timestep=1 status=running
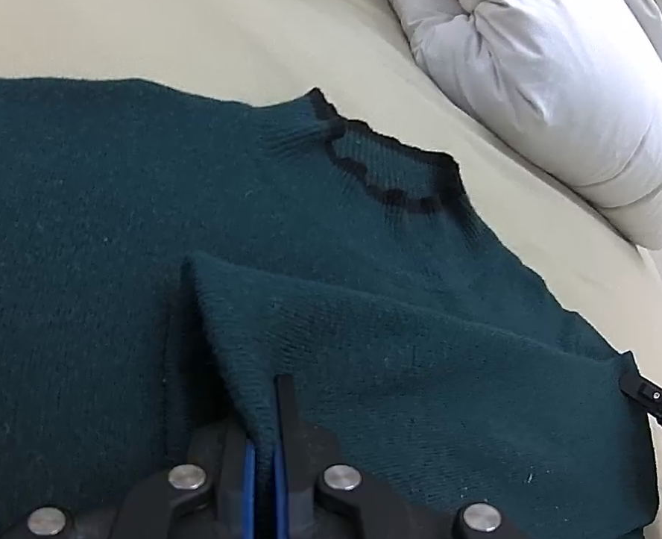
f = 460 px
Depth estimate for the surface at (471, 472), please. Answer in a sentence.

Looking through the camera, the surface at (471, 472) is about 16.6 cm away.

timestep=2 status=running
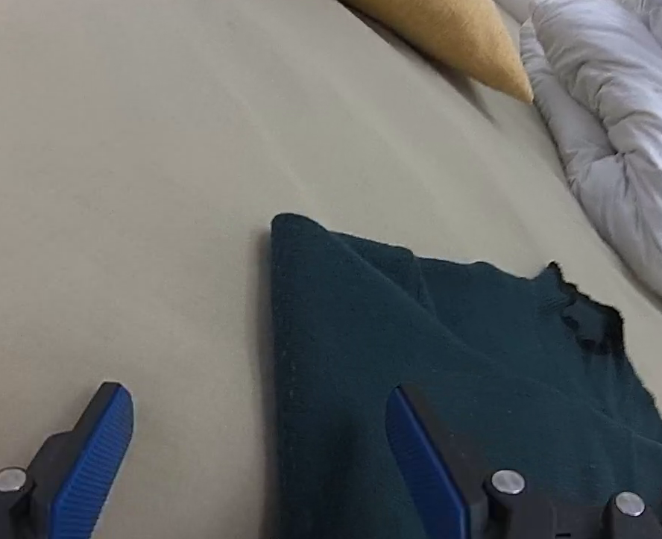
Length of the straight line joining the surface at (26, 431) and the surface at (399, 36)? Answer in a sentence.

The actual distance between the surface at (26, 431) and the surface at (399, 36) is close to 47.4 cm.

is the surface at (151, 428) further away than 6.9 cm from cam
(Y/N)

Y

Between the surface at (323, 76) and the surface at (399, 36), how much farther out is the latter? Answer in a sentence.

The front-to-back separation from the surface at (323, 76) back to the surface at (399, 36) is 15.9 cm.

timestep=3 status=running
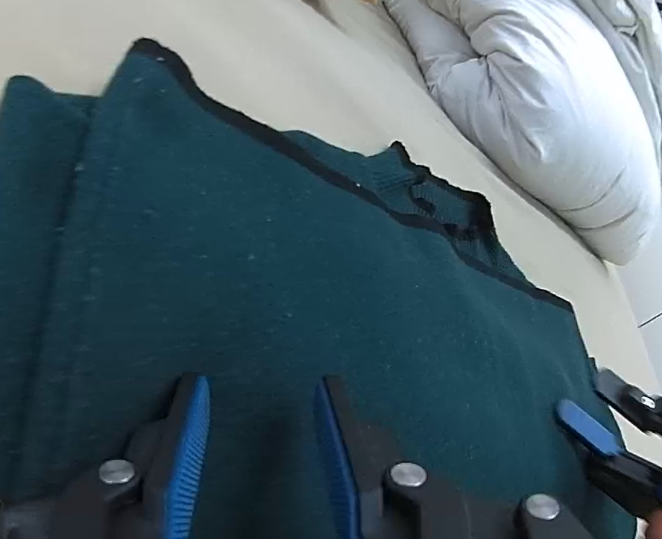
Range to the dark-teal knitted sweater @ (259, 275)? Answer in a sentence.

The dark-teal knitted sweater @ (259, 275) sits 14.5 cm from the camera.

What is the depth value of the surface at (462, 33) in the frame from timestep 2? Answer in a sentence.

Along the camera's viewing axis, the surface at (462, 33) in the frame from timestep 2 is 39.2 cm out.

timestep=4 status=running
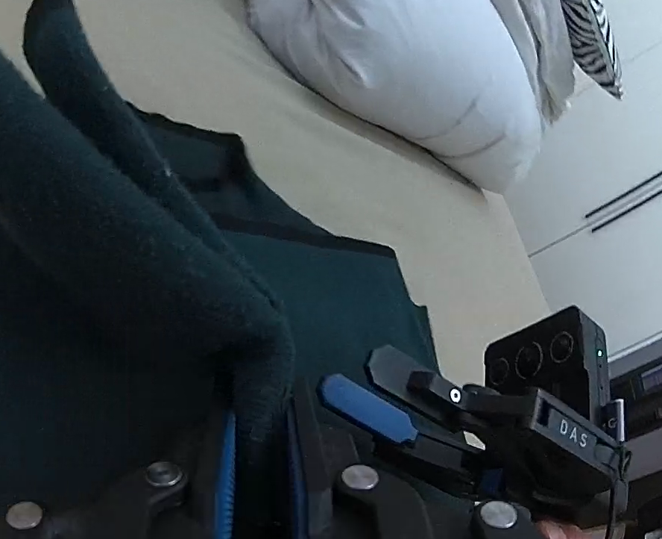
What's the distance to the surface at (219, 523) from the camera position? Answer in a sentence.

The surface at (219, 523) has a depth from the camera of 6.6 cm.

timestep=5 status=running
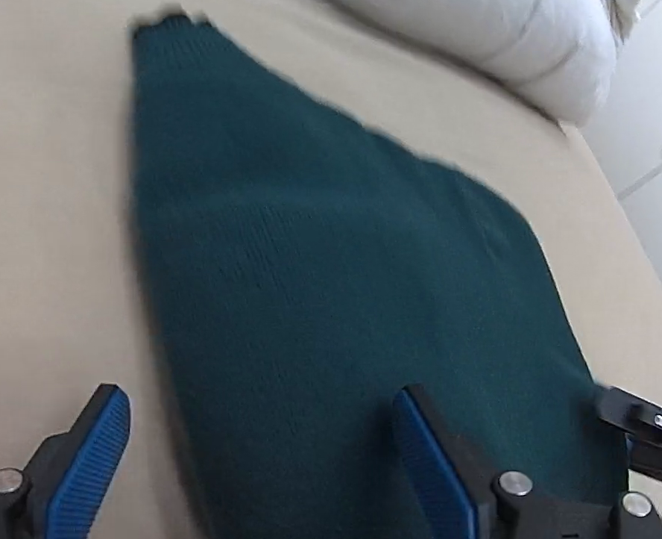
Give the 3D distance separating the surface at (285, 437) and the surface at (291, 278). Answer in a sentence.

A string stretched from the surface at (285, 437) to the surface at (291, 278) would measure 5.1 cm.

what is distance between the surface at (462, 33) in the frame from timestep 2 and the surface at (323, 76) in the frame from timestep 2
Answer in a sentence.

Going straight from the surface at (462, 33) in the frame from timestep 2 to the surface at (323, 76) in the frame from timestep 2 covers 20.9 cm.

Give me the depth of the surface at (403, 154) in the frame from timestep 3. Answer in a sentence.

The image puts the surface at (403, 154) in the frame from timestep 3 at a depth of 28.9 cm.

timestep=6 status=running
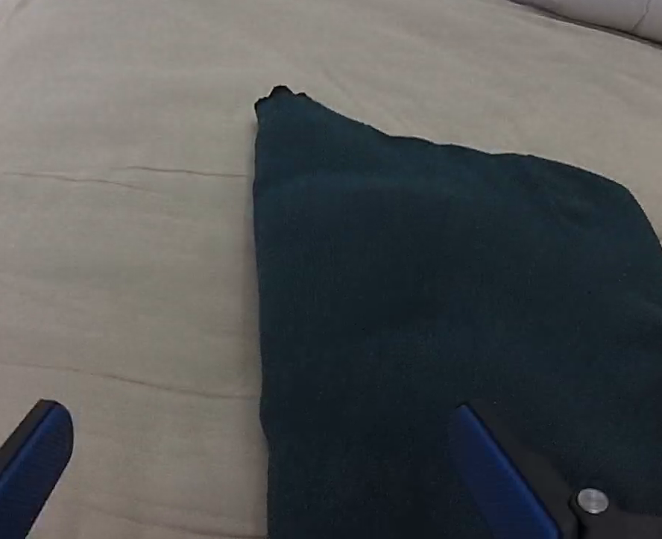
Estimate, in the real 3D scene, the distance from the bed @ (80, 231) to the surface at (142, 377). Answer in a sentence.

The distance of the bed @ (80, 231) from the surface at (142, 377) is about 10.0 cm.

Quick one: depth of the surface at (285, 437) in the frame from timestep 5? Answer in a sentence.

The camera sees the surface at (285, 437) in the frame from timestep 5 at a depth of 12.3 cm.

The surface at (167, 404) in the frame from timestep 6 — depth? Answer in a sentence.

The z-distance from the camera to the surface at (167, 404) in the frame from timestep 6 is 17.6 cm.

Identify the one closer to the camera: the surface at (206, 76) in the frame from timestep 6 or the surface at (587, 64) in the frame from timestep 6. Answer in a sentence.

Comparing how far the surface at (206, 76) in the frame from timestep 6 and the surface at (587, 64) in the frame from timestep 6 are from the camera, the nearer is the surface at (206, 76) in the frame from timestep 6.

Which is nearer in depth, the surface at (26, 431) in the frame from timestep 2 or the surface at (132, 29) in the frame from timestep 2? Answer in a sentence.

In the comparison between the surface at (26, 431) in the frame from timestep 2 and the surface at (132, 29) in the frame from timestep 2, the closer to the camera is the surface at (26, 431) in the frame from timestep 2.

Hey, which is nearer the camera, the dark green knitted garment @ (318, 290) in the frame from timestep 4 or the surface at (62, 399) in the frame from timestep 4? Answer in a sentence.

Of the dark green knitted garment @ (318, 290) in the frame from timestep 4 and the surface at (62, 399) in the frame from timestep 4, the camera is closer to the surface at (62, 399) in the frame from timestep 4.

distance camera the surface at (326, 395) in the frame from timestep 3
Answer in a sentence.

The surface at (326, 395) in the frame from timestep 3 lies at roughly 10.7 cm from the camera.

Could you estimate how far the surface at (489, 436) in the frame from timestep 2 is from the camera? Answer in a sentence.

As far as I can tell, the surface at (489, 436) in the frame from timestep 2 is 18.4 cm from the camera.

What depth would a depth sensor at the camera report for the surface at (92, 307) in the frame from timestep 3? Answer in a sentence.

The range from the camera to the surface at (92, 307) in the frame from timestep 3 is 10.0 cm.

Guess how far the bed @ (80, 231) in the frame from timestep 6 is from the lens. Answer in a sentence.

The image puts the bed @ (80, 231) in the frame from timestep 6 at a depth of 22.5 cm.

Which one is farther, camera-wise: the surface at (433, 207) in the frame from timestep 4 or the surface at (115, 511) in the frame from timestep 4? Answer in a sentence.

Of the surface at (433, 207) in the frame from timestep 4 and the surface at (115, 511) in the frame from timestep 4, the more distant from the viewpoint is the surface at (433, 207) in the frame from timestep 4.

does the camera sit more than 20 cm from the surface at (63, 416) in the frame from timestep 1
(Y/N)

N

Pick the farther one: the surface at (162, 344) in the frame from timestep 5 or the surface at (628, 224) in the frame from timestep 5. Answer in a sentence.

Between the surface at (162, 344) in the frame from timestep 5 and the surface at (628, 224) in the frame from timestep 5, the one lying at greater depth is the surface at (628, 224) in the frame from timestep 5.

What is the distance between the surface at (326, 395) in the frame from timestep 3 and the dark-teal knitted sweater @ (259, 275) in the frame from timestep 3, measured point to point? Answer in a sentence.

The distance separating the surface at (326, 395) in the frame from timestep 3 and the dark-teal knitted sweater @ (259, 275) in the frame from timestep 3 is roughly 5.3 cm.

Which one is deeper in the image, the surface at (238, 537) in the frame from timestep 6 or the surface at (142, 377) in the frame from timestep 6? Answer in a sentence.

Of the two, the surface at (142, 377) in the frame from timestep 6 and the surface at (238, 537) in the frame from timestep 6, the farther is the surface at (142, 377) in the frame from timestep 6.

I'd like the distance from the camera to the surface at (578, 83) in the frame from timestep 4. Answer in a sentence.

The camera depth at the surface at (578, 83) in the frame from timestep 4 is 156.7 cm.

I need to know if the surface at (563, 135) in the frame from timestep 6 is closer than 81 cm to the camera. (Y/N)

Y

